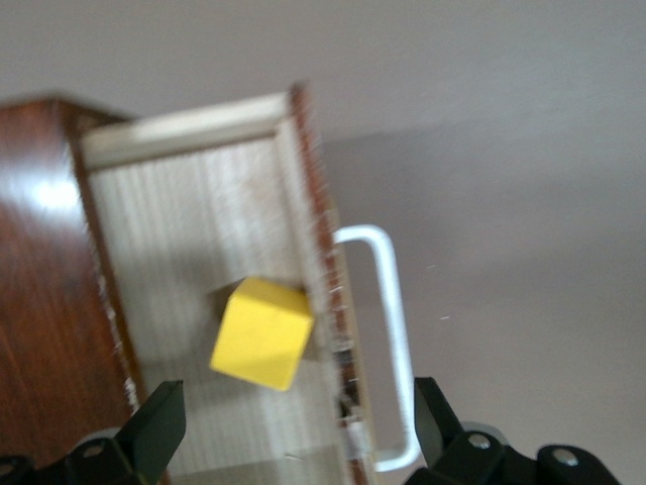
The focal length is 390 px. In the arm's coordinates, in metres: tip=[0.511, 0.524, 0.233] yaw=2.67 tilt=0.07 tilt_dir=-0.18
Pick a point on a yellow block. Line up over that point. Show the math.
Yellow block: at (265, 328)
Spot straight below the gripper: (313, 331)
Gap right in the picture ≈ -0.028 m
Gap up in the picture ≈ 0.002 m
Picture right, in the arm's axes = (cos(yaw), sin(yaw)) = (cos(2.67), sin(2.67)) = (-0.891, 0.454)
Picture up, in the arm's axes = (-sin(yaw), cos(yaw)) = (-0.454, -0.891)
Move = gap right × picture right + gap up × picture up = -0.028 × (-0.891, 0.454) + 0.002 × (-0.454, -0.891) = (0.024, -0.014) m
Goal = tip + move = (0.511, 0.524) + (0.024, -0.014) = (0.535, 0.510) m
Length of the move = √(0.024² + (-0.014)²) = 0.028 m
Lined up to begin with (within 0.02 m)? 0.028 ≥ 0.02, so no
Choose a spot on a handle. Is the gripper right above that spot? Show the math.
Handle: at (400, 457)
Spot straight below the gripper: (313, 331)
Gap right in the picture ≈ 0.054 m
Gap up in the picture ≈ -0.098 m
Picture right, in the arm's axes = (cos(yaw), sin(yaw)) = (cos(2.67), sin(2.67)) = (-0.891, 0.454)
Picture up, in the arm's axes = (-sin(yaw), cos(yaw)) = (-0.454, -0.891)
Move = gap right × picture right + gap up × picture up = 0.054 × (-0.891, 0.454) + (-0.098) × (-0.454, -0.891) = (-0.004, 0.112) m
Goal = tip + move = (0.511, 0.524) + (-0.004, 0.112) = (0.507, 0.636) m
Length of the move = √((-0.004)² + 0.112²) = 0.112 m
Lined up (within 0.02 m)? 0.112 ≥ 0.02, so no
